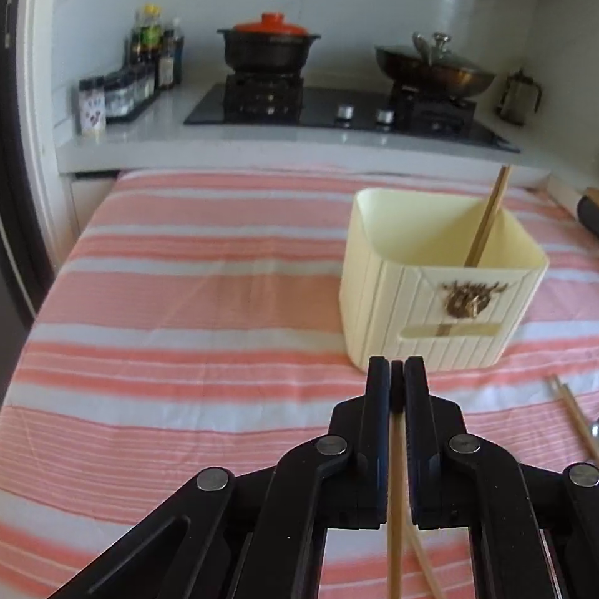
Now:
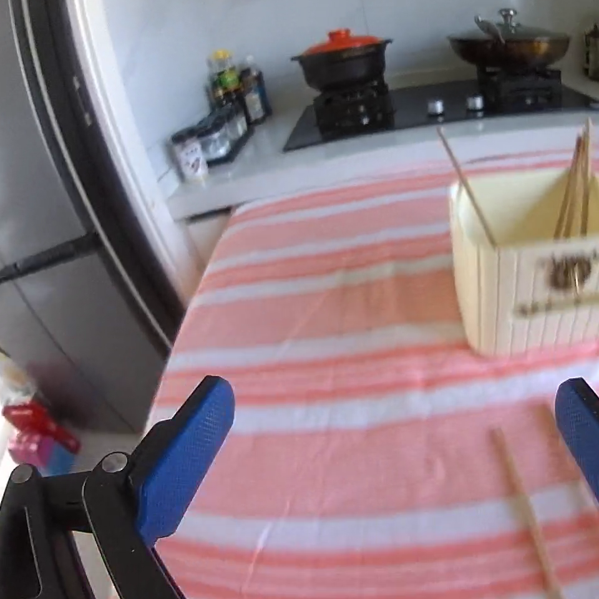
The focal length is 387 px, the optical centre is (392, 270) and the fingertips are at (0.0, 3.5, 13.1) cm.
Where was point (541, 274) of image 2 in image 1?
[440, 298]
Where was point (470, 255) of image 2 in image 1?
[371, 267]
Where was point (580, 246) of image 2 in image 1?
[484, 276]
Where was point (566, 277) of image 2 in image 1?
[464, 304]
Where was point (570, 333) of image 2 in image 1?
[455, 359]
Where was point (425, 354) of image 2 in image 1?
[302, 362]
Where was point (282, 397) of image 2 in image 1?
[148, 388]
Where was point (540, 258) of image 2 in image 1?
[443, 282]
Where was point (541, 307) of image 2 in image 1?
[432, 329]
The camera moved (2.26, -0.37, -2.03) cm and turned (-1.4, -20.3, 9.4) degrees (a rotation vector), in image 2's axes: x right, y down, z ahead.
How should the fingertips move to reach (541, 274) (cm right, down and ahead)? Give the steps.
In image 1: (440, 298)
Lens distortion: too large to triangulate
Depth by eye ≈ 28.2 cm
Right of the camera ≈ 11.5 cm
Down from the camera ≈ 0.4 cm
From the fingertips = (right, down, depth) - fingertips = (11.5, 0.4, 28.2) - (0.0, 3.5, 13.1) = (11.5, -3.1, 15.1) cm
Between the fingers? no
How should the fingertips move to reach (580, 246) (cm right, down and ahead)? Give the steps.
In image 1: (484, 276)
Lens distortion: too large to triangulate
Depth by eye ≈ 26.6 cm
Right of the camera ≈ 14.2 cm
Down from the camera ≈ -1.8 cm
From the fingertips = (right, down, depth) - fingertips = (14.2, -1.8, 26.6) - (0.0, 3.5, 13.1) = (14.2, -5.3, 13.5) cm
Between the fingers? no
